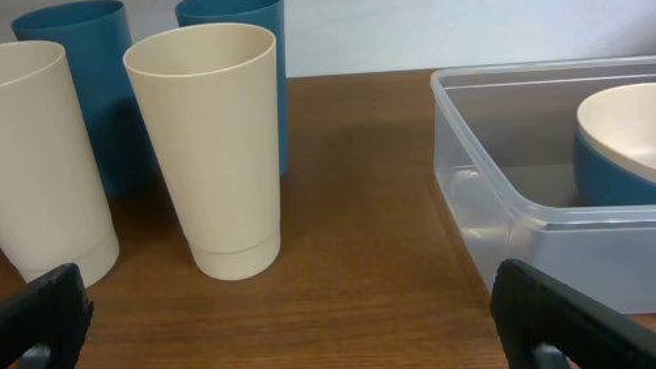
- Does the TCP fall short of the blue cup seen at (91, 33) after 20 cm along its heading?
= yep
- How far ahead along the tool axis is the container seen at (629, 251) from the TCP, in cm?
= 10.3
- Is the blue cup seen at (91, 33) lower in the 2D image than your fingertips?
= nope
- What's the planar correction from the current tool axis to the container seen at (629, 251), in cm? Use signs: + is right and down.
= [17.9, 8.3]
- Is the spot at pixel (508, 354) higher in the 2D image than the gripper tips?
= nope
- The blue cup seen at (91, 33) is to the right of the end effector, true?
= nope
